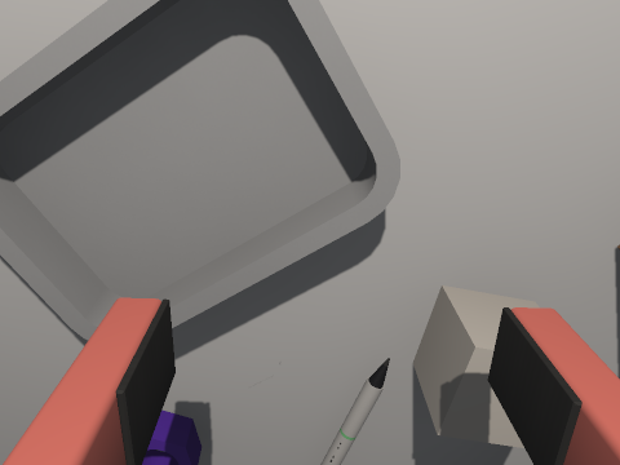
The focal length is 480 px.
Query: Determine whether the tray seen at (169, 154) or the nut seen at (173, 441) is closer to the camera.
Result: Pretty sure it's the tray.
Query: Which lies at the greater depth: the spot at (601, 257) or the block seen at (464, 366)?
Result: I'd go with the spot at (601, 257).
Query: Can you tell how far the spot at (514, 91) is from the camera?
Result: 17.0 centimeters, roughly.
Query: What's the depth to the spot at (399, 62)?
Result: The spot at (399, 62) sits about 16.5 centimeters away.
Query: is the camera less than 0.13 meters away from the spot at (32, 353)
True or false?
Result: False.
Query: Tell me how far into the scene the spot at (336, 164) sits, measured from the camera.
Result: Roughly 17.5 centimeters from the viewpoint.
